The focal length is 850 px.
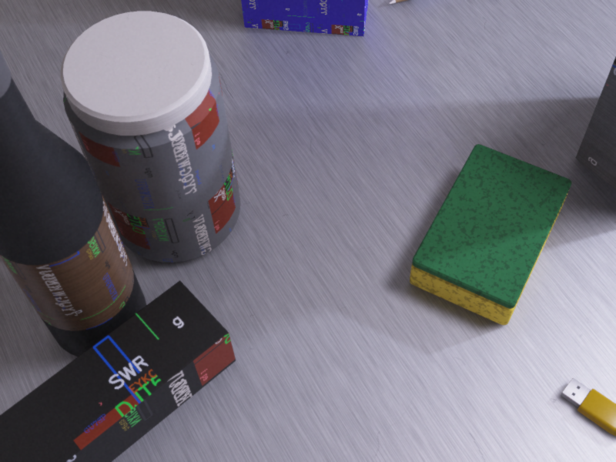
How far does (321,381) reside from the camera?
19.76 inches

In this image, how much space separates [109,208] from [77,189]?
11.2 cm

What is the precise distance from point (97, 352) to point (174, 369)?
0.149ft

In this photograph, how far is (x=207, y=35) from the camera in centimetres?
65.5

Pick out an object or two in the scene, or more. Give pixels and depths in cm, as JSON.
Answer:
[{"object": "sponge", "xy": [489, 233], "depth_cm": 51.8}, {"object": "jar", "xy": [154, 132], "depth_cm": 44.0}, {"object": "USB stick", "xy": [592, 405], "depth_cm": 48.2}]

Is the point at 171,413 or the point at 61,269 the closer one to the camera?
the point at 61,269

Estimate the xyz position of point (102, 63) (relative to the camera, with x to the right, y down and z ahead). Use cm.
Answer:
(-10.9, -8.8, 44.6)

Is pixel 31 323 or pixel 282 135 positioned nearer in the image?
pixel 31 323

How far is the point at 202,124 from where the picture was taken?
1.480 feet

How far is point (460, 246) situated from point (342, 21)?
218 mm

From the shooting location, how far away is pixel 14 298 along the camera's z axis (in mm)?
538

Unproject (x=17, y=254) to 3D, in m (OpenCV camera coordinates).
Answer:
(-0.140, 0.011, 0.409)

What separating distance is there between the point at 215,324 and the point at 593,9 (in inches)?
15.63

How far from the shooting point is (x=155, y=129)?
1.430 ft

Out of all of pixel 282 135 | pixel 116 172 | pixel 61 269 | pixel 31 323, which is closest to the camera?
pixel 61 269

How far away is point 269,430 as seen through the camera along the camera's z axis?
487mm

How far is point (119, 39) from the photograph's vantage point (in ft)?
1.493

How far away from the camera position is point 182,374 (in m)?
0.470
